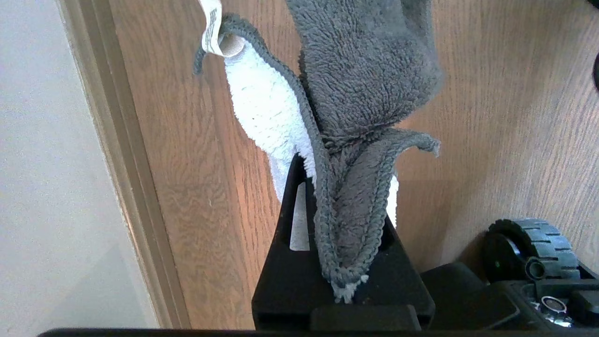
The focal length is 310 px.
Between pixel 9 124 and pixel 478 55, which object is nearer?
pixel 9 124

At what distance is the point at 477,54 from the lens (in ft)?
1.35

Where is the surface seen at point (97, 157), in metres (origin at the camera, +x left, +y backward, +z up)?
(0.267, -0.398, 0.020)

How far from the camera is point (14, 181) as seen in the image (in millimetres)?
301

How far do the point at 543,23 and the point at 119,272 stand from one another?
687mm

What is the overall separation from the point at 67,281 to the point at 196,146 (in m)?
0.24

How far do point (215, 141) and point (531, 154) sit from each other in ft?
1.61

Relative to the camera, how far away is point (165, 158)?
48.7 centimetres

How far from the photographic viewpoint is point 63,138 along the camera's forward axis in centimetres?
35.0

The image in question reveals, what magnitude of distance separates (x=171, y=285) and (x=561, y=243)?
633 millimetres

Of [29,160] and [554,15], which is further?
[554,15]

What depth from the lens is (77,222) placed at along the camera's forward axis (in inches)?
14.74

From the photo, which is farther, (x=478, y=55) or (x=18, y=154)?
(x=478, y=55)

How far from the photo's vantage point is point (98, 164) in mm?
400

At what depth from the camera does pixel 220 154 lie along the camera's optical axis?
48.4 centimetres

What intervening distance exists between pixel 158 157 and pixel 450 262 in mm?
530

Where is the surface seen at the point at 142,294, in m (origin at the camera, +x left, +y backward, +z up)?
(0.265, -0.505, -0.204)

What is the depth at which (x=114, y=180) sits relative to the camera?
0.43m

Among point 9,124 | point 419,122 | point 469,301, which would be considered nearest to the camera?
point 9,124

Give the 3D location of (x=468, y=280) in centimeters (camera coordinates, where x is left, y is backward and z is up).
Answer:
(-24.9, -44.6, -15.8)

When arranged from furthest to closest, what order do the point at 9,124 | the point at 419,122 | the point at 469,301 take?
the point at 419,122 → the point at 469,301 → the point at 9,124

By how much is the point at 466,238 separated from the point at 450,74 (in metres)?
0.28

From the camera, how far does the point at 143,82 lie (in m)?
0.43
